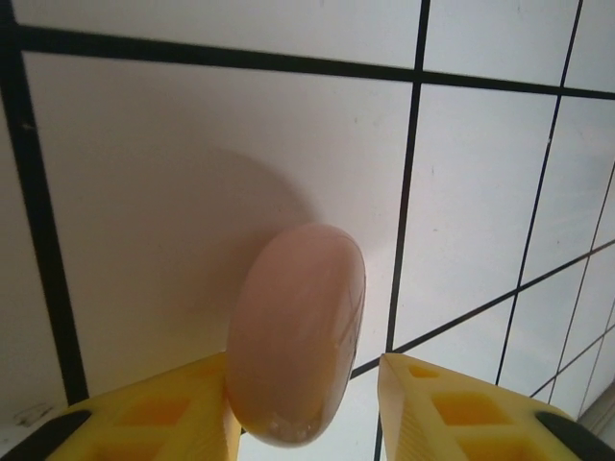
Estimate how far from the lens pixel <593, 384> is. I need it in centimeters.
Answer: 37.2 cm
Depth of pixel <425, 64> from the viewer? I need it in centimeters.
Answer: 11.5 cm
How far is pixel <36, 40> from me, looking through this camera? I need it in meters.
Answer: 0.061 m
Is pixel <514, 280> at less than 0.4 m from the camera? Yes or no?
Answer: Yes
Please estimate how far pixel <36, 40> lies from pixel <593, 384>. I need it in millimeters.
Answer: 488 mm
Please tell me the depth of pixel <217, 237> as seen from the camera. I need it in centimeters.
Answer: 9.0 cm
